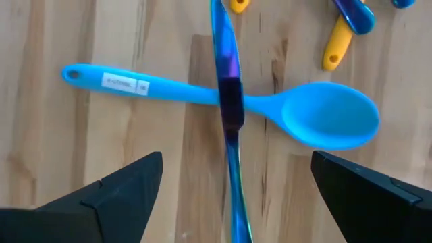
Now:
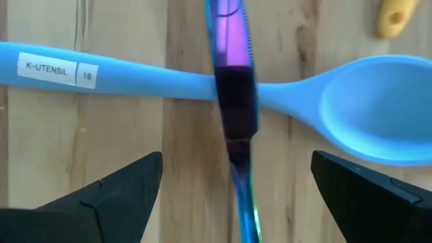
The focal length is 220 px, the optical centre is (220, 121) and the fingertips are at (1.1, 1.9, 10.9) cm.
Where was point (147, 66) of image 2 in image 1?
[178, 83]
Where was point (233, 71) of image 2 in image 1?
[229, 80]
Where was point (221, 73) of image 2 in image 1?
[222, 81]
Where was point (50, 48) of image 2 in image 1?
[120, 69]
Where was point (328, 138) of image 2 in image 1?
[288, 133]
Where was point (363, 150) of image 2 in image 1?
[310, 141]
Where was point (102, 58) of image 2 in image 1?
[151, 77]
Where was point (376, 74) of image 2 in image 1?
[319, 94]
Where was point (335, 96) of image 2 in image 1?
[294, 106]
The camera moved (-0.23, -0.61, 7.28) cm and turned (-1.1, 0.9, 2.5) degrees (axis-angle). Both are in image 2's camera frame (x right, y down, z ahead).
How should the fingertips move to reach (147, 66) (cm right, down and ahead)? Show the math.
In image 1: (178, 83)
Lens distortion: small
Corrected for the turn = (178, 83) rotated by (1.1, -0.9, -2.5) degrees = (173, 80)
Parallax in x = 173 − 147 = 26 px
Pixels from centre = 173 − 220 = -47 px
Depth = (focal length × move right − pixels from centre × move ahead) ÷ parallax = (220 × (-0.23) − (-47) × 7.28) ÷ 26 = (-50.6 − (-342.16)) ÷ 26 = 291.56 ÷ 26 = 11.2 cm
Right of the camera = (x − centre x) × depth ÷ focal length = (147 − 220) × 11.2 ÷ 220 = -3.7 cm
Down from the camera = (y − centre y) × depth ÷ focal length = (66 − 121) × 11.2 ÷ 220 = -2.8 cm
Offset = (right, down, depth) − fingertips = (-3.7, -2.8, 11.2) − (1.1, 1.9, 10.9) = (-4.8, -4.7, 0.3) cm
Between the fingers? no
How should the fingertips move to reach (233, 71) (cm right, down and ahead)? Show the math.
In image 1: (229, 80)
Lens distortion: small
Corrected for the turn = (229, 80) rotated by (1.1, -0.9, -2.5) degrees = (224, 75)
Parallax in x = 224 − 233 = -9 px, too small to triangulate
Depth by eye ≈ 10.3 cm
Right of the camera = (x − centre x) × depth ÷ focal length = (233 − 220) × 10.3 ÷ 220 = 0.6 cm
Down from the camera = (y − centre y) × depth ÷ focal length = (71 − 121) × 10.3 ÷ 220 = -2.3 cm
Offset = (right, down, depth) − fingertips = (0.6, -2.3, 10.3) − (1.1, 1.9, 10.9) = (-0.5, -4.2, -0.6) cm
Between the fingers? no
